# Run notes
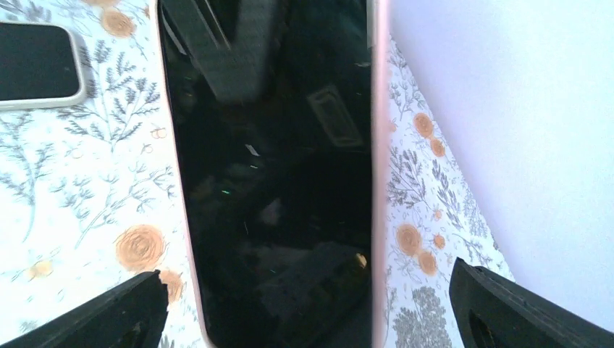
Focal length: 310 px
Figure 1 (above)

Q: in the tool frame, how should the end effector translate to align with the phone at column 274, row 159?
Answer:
13 mm to the left, 33 mm up
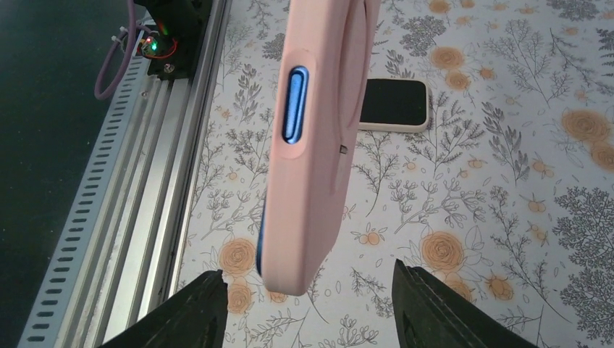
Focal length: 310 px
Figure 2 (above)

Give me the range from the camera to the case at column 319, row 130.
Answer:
about 82 mm
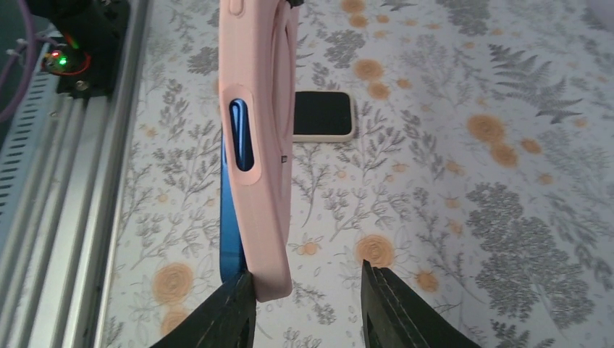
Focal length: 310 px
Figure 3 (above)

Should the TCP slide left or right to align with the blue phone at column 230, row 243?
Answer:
left
